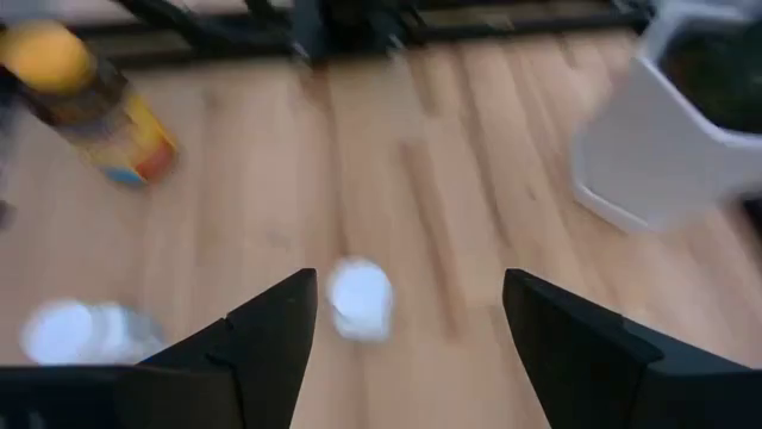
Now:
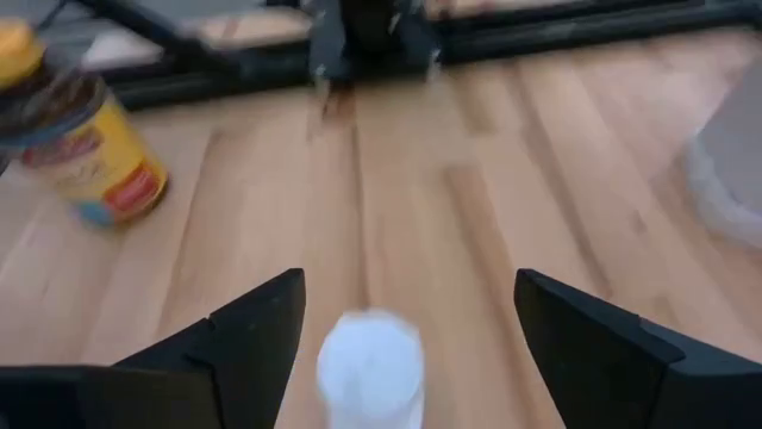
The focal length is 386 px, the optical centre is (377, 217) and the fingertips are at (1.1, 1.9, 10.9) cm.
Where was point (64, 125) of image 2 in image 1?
[107, 115]
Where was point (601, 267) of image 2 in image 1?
[504, 226]
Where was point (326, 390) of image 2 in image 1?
[339, 313]
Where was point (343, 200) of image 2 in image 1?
[323, 167]
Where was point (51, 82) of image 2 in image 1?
[104, 87]
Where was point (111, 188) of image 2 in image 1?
[141, 164]
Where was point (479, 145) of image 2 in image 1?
[428, 122]
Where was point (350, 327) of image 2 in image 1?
[351, 275]
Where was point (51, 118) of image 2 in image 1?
[99, 112]
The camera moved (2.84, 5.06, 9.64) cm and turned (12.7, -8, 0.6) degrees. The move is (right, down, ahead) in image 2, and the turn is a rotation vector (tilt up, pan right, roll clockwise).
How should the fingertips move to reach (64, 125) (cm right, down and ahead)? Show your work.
In image 1: (107, 115)
Lens distortion: small
With the camera's turn undone = (107, 115) rotated by (-12.7, 8, -0.6) degrees = (187, 210)
Shift in x = 187 − 64 = 123 px
Pixels from centre = 187 − 377 = -190 px
Depth = (focal length × move right − pixels from centre × move ahead) ÷ shift = (386 × 2.84 − (-190) × 9.64) ÷ 123 = (1096.24 − (-1831.6)) ÷ 123 = 2927.84 ÷ 123 = 23.8 cm
Right of the camera ≈ -19.6 cm
Down from the camera ≈ -5.8 cm
From the fingertips = (right, down, depth) − fingertips = (-19.6, -5.8, 23.8) − (1.1, 1.9, 10.9) = (-20.7, -7.7, 12.9) cm
Between the fingers? no
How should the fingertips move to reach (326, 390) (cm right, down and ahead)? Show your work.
In image 1: (339, 313)
Lens distortion: small
With the camera's turn undone = (339, 313) rotated by (-12.7, 8, -0.6) degrees = (394, 411)
Shift in x = 394 − 326 = 68 px
Pixels from centre = 394 − 377 = 17 px
Depth = (focal length × move right − pixels from centre × move ahead) ÷ shift = (386 × 2.84 − 17 × 9.64) ÷ 68 = (1096.24 − 163.88) ÷ 68 = 932.36 ÷ 68 = 13.7 cm
Right of the camera = (x − centre x) × depth ÷ focal length = (326 − 377) × 13.7 ÷ 386 = -1.8 cm
Down from the camera = (y − centre y) × depth ÷ focal length = (390 − 217) × 13.7 ÷ 386 = 6.1 cm
From the fingertips = (right, down, depth) − fingertips = (-1.8, 6.1, 13.7) − (1.1, 1.9, 10.9) = (-2.9, 4.2, 2.8) cm
Between the fingers? no
